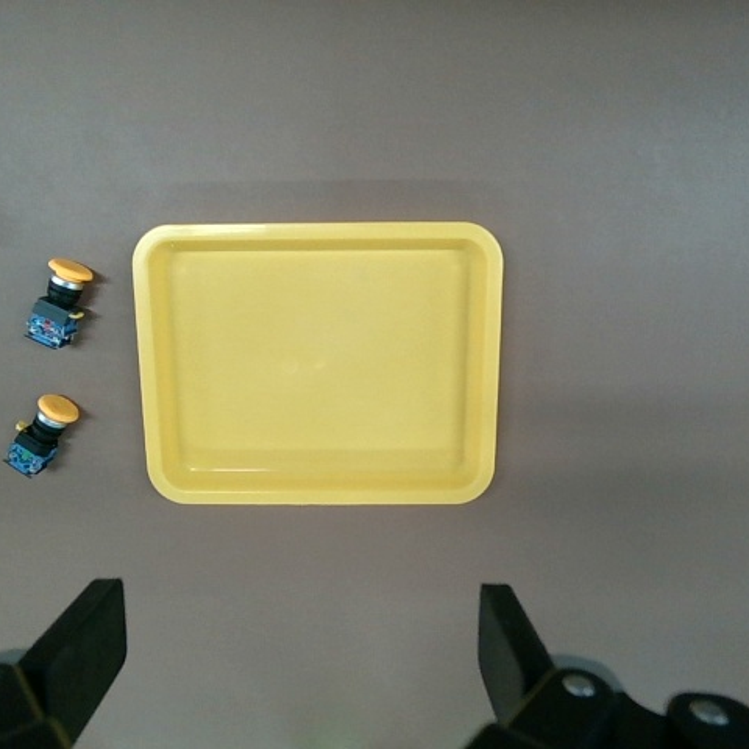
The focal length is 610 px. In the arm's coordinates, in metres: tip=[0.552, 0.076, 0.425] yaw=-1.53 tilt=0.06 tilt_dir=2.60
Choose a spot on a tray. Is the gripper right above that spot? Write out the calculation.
Tray: pixel (319, 358)
Going straight down, the gripper lands at: (347, 365)
Error right in the picture ≈ -0.028 m
Error up in the picture ≈ 0.007 m
Picture right, in the arm's axes = (cos(yaw), sin(yaw)) = (cos(-1.53), sin(-1.53)) = (0.041, -0.999)
Picture up, in the arm's axes = (-sin(yaw), cos(yaw)) = (0.999, 0.041)
Move = error right * picture right + error up * picture up = -0.028 * (0.041, -0.999) + 0.007 * (0.999, 0.041) = (0.006, 0.028) m
Goal = tip + move = (0.552, 0.076) + (0.006, 0.028) = (0.558, 0.104) m
Length of the move = sqrt(0.006^2 + 0.028^2) = 0.029 m
Lined up (within 0.02 m)? 0.029 >= 0.02, so no
